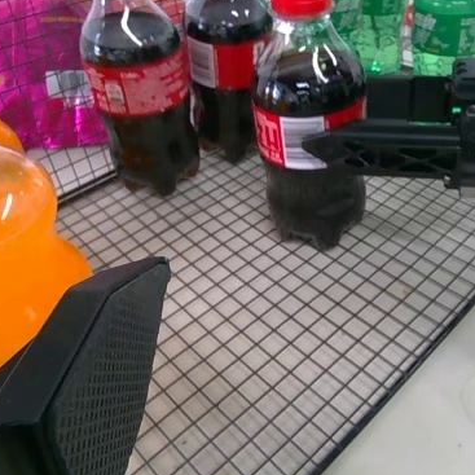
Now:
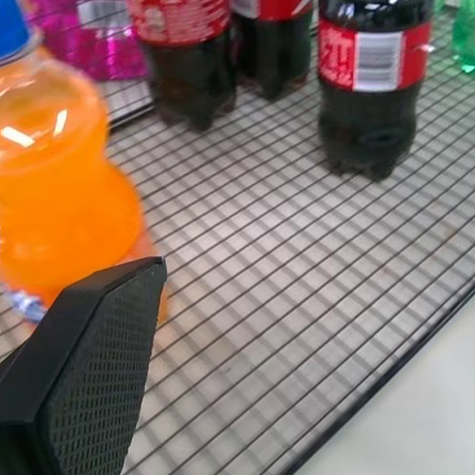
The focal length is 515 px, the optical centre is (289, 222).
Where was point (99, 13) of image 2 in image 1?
[65, 85]
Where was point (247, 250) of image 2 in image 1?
[212, 312]
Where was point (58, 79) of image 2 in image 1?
[5, 165]
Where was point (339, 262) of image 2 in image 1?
[299, 324]
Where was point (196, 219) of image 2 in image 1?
hidden
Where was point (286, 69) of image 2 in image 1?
[248, 133]
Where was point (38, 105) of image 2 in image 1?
out of view
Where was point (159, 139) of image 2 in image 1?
[123, 205]
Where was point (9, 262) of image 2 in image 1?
out of view
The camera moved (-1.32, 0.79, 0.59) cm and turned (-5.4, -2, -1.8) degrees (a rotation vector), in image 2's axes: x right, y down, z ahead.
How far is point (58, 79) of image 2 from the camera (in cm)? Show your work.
In image 1: (5, 165)
Lens distortion: small
Without the rotation = (5, 165) rotated by (5.4, 2, 1.8) degrees = (26, 108)
Disparity in x = 26 - 58 = -32 px
Pixels from centre = 26 - 289 = -263 px
Depth = (focal length * move right - pixels from centre * move ahead) / disparity = (515 * (-1.32) - (-263) * 0.59) / (-32) = (-679.8 - (-155.17)) / (-32) = -524.63 / (-32) = 16.4 cm
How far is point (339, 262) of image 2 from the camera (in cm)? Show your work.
In image 1: (299, 324)
Lens distortion: small
Without the rotation = (299, 324) rotated by (5.4, 2, 1.8) degrees = (314, 275)
Disparity in x = 314 - 339 = -25 px
Pixels from centre = 314 - 289 = 25 px
Depth = (focal length * move right - pixels from centre * move ahead) / disparity = (515 * (-1.32) - 25 * 0.59) / (-25) = (-679.8 - 14.75) / (-25) = -694.55 / (-25) = 27.8 cm
